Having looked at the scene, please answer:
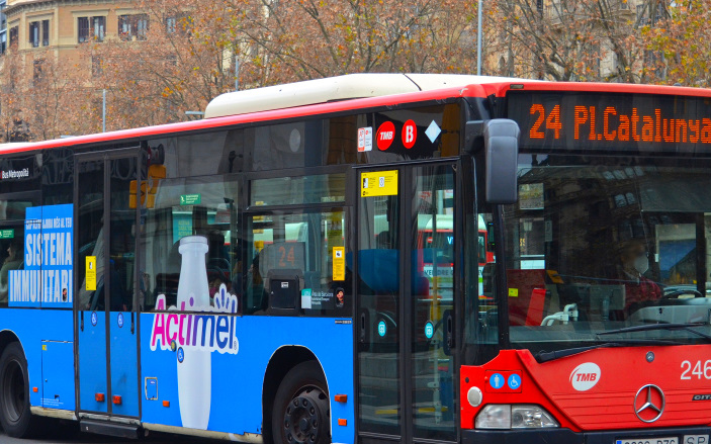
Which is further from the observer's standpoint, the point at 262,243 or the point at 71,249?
the point at 71,249

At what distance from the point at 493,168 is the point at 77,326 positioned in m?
6.04

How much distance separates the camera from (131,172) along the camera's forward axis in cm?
1345

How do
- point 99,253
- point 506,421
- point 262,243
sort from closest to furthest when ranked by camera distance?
point 506,421 < point 262,243 < point 99,253

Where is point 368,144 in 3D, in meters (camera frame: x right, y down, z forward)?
(0.09, -0.56, 10.84)

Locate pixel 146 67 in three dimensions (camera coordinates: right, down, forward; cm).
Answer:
(-721, -533, 5199)

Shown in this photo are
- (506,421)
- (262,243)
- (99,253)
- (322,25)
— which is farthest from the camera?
(322,25)

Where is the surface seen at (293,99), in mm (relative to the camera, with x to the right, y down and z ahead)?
(-485, -961, 11850)

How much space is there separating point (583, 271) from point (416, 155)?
4.62 feet

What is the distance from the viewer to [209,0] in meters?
42.9

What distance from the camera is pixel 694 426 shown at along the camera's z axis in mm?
10340

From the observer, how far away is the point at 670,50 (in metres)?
34.4

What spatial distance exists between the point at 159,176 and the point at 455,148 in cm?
386

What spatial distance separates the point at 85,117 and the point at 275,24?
100.0 feet

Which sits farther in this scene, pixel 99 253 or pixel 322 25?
pixel 322 25

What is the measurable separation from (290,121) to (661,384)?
3472 mm

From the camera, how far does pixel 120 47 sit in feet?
203

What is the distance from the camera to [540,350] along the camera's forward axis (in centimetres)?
981

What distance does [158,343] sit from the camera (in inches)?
510

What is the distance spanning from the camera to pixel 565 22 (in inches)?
1542

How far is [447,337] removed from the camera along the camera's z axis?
393 inches

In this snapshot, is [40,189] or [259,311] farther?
[40,189]

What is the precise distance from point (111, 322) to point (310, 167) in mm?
3231
